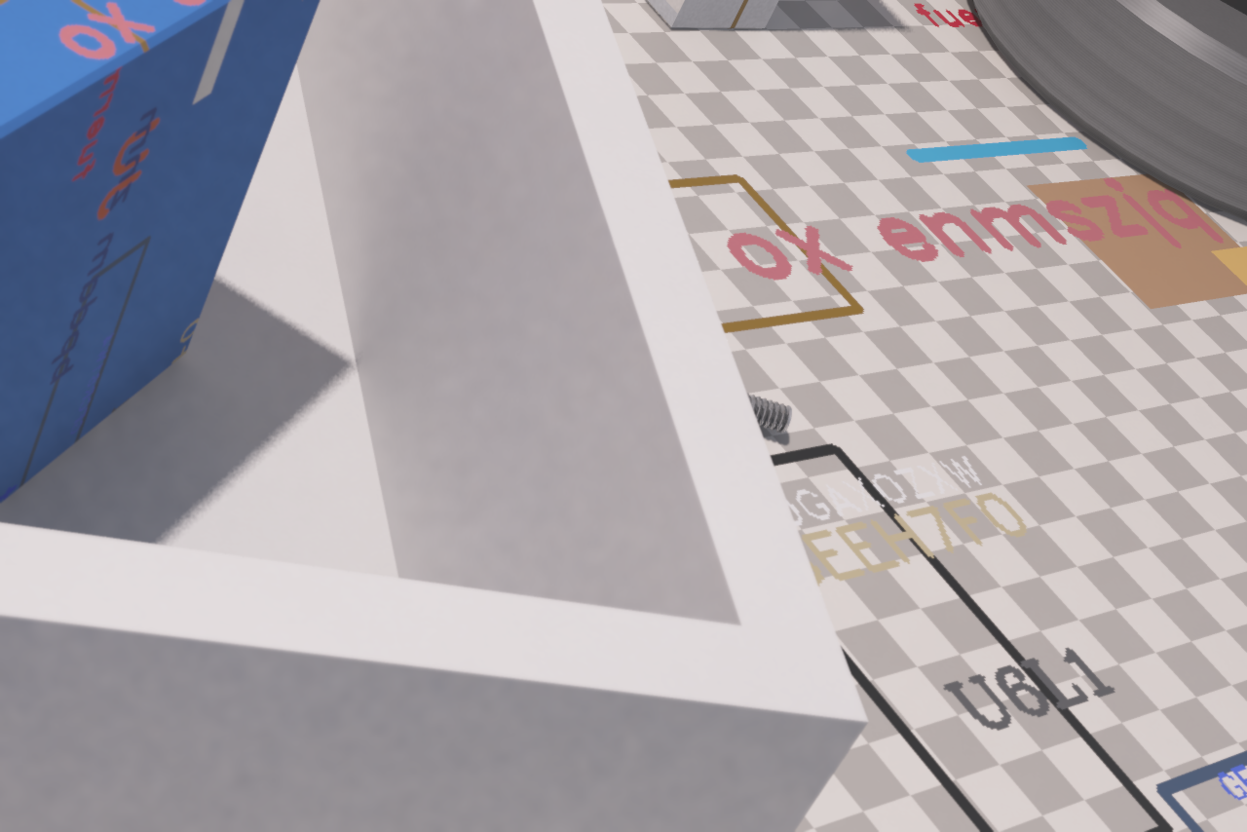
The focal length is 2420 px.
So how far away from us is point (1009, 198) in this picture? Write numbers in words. Fifty-one centimetres
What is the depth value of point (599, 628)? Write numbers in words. Twenty-four centimetres
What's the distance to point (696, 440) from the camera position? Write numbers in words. Twenty-seven centimetres
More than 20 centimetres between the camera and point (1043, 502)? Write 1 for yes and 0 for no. 1
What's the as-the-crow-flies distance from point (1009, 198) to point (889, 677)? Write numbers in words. Seventeen centimetres
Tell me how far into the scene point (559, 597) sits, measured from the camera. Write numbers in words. Twenty-nine centimetres
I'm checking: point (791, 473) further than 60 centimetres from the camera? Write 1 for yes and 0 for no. 0
